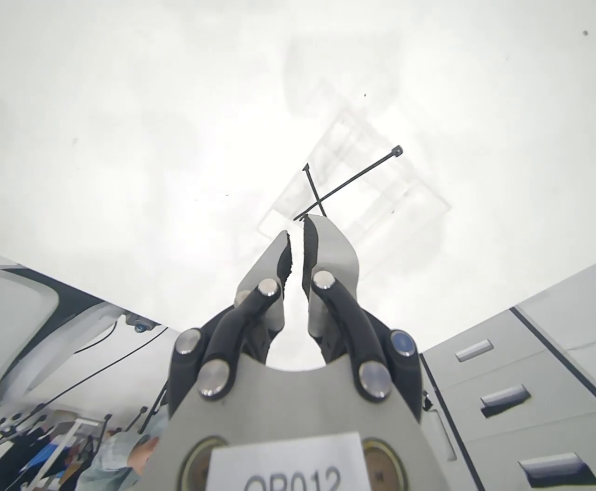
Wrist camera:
Distance from camera to the spot at pixel (540, 226): does it exceed 14cm? (yes/no) -> Yes
the depth at the spot at pixel (473, 29), in centimeters? A rough figure will do. -> ~12cm
Please tell me whether the spot at pixel (438, 43) or the spot at pixel (483, 125) is farther from the camera. -> The spot at pixel (483, 125)
how far is the spot at pixel (540, 226) from the spot at pixel (483, 125) in real life
Measure in centimeters. A rough figure will do. -> ~11cm
how far away is the spot at pixel (511, 146) from the camera in this shot
Measure in centimeters. A rough figure will do. -> ~15cm
